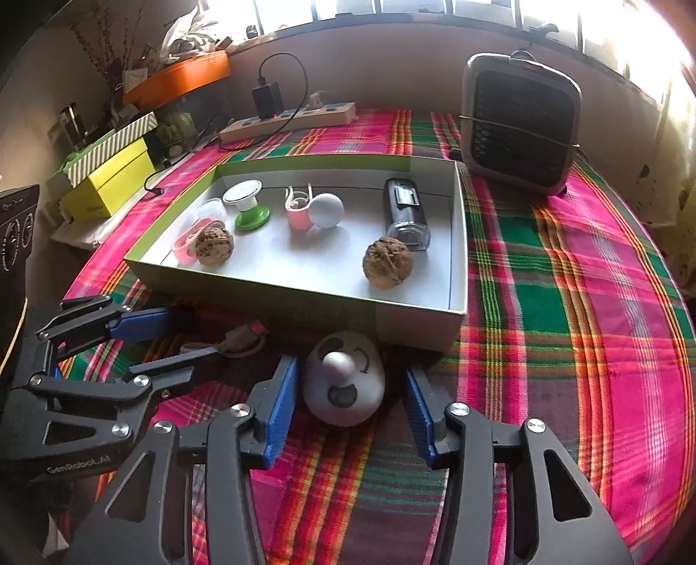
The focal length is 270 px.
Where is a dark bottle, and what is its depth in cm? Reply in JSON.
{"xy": [405, 213], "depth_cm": 16.3}
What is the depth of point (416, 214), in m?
0.162
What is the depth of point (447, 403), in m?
0.082
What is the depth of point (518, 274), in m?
0.150
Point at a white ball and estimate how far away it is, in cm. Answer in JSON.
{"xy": [327, 211], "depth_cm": 18.3}
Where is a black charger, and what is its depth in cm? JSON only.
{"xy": [268, 98], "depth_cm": 36.7}
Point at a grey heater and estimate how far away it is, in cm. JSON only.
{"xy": [520, 124], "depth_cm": 16.0}
